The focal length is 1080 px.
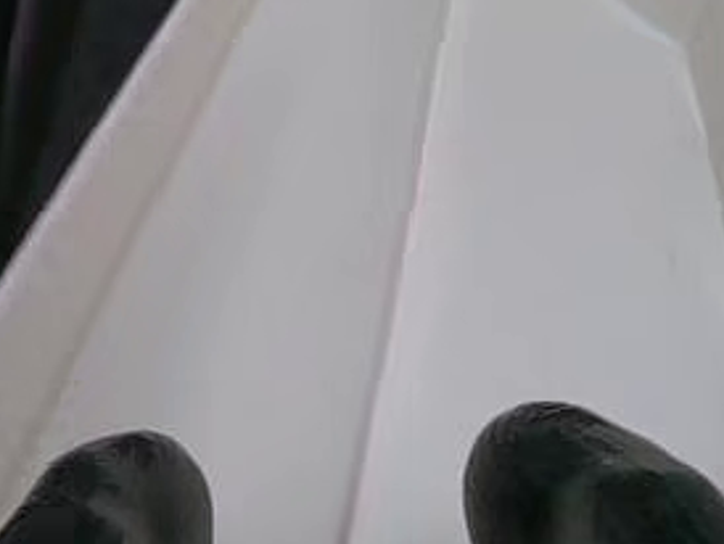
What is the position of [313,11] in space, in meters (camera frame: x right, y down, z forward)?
(-0.013, -0.065, 0.271)

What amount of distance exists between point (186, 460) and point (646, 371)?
4.04 inches

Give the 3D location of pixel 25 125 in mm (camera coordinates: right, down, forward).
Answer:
(-64, -28, 200)

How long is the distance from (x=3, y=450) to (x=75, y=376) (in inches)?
0.91

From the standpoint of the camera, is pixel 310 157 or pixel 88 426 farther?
pixel 310 157

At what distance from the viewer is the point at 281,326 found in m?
0.17

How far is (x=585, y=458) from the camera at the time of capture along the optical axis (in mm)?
86

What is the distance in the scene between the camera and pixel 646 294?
197mm

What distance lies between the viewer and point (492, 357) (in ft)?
0.58

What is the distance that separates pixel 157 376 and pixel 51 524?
0.09 metres

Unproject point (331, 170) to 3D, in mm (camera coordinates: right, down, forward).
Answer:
(-6, -20, 214)

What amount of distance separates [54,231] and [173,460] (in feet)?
0.22

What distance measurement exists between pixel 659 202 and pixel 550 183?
0.02 meters

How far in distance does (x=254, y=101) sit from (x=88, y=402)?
3.88 inches

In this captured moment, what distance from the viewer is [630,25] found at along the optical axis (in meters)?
0.29

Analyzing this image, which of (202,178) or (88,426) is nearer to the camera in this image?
(88,426)

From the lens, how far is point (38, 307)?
0.15 m

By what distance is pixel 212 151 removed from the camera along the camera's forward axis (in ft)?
0.71

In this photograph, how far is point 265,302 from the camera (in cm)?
17.8

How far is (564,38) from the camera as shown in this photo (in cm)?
28.2
